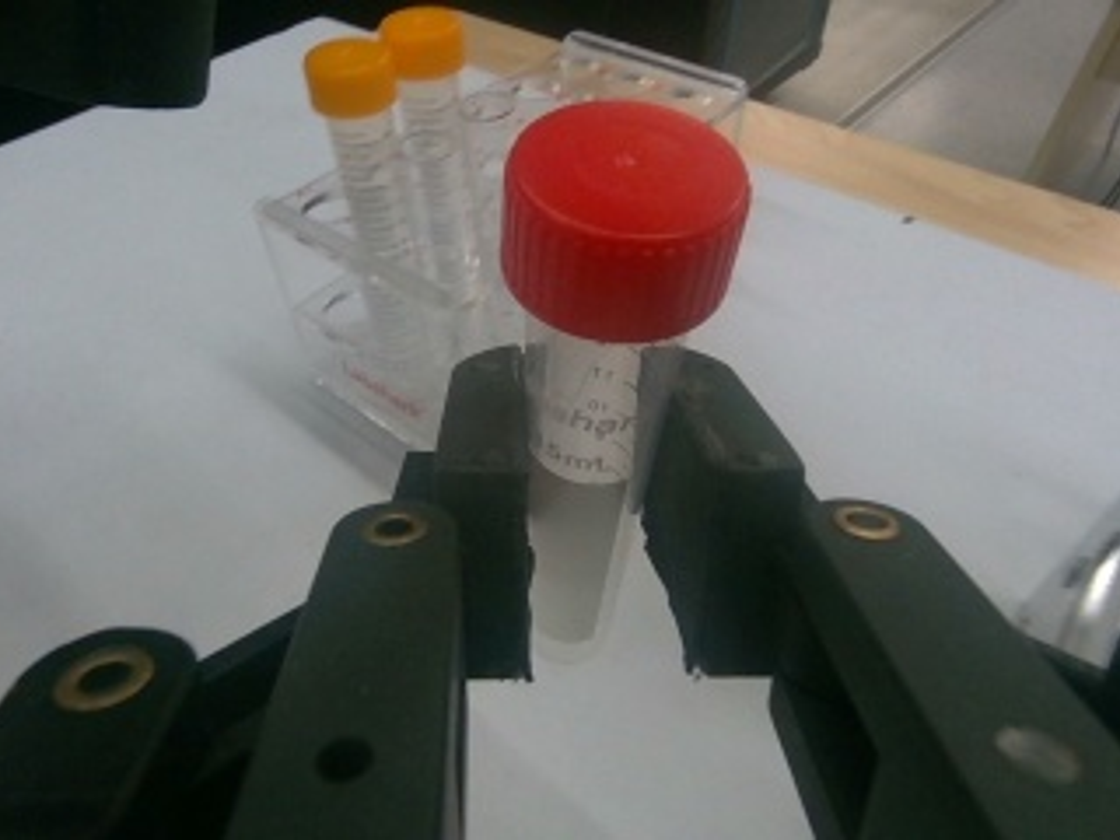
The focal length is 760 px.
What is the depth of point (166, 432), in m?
0.263
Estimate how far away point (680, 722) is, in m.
0.192
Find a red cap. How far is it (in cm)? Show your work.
Position in the image: (628, 180)
Edges: (619, 341), (630, 104)
Size in the image = sqrt((630 - 619)**2 + (341 - 104)**2) = 237 px
True size ~ 2.0 cm
Distance from the camera = focal length * true size / size in the image = 760 * 2.0 / 237 = 6.4 cm
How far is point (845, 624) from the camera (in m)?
0.064
